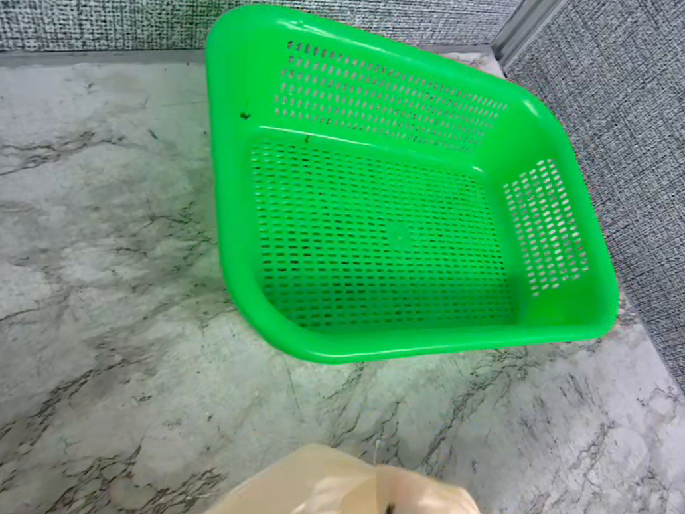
Which sits closer to the camera, pixel column 684, row 361 or pixel column 245, row 424, in this frame?

pixel column 245, row 424

Give the depth of pixel column 546, row 74 relative to the camera. Answer in centimeters. Just the number.

67.8

Would you say pixel column 383, row 113 is behind pixel column 230, row 64, depth-wise, from the camera's view? Yes or no?

Yes

